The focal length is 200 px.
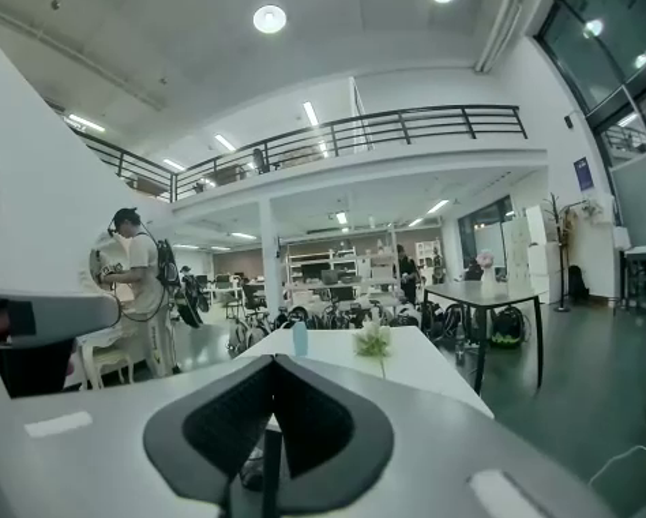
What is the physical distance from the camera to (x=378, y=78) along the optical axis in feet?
11.371

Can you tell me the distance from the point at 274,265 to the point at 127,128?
6.288m

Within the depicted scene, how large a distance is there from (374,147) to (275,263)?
2.757 m

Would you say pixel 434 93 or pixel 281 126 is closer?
pixel 434 93

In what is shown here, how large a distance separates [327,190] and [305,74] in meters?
2.625

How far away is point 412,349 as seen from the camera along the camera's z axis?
711mm

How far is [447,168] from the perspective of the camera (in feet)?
9.857

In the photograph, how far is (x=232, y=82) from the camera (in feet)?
11.282

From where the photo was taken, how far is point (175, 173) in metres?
3.977

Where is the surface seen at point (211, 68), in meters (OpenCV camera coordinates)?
(-2.240, -4.318, 3.135)

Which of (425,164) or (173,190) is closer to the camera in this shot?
(425,164)

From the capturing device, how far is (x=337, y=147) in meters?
3.400

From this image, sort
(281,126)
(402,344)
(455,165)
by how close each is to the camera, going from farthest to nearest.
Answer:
(281,126) → (455,165) → (402,344)

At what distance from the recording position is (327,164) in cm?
322.0

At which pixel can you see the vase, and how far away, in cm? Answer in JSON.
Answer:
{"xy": [299, 342], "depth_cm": 69.8}

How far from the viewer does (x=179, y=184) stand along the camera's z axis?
4223 millimetres

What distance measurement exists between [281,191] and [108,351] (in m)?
3.300

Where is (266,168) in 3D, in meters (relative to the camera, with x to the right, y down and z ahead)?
(-1.068, -1.807, 3.753)
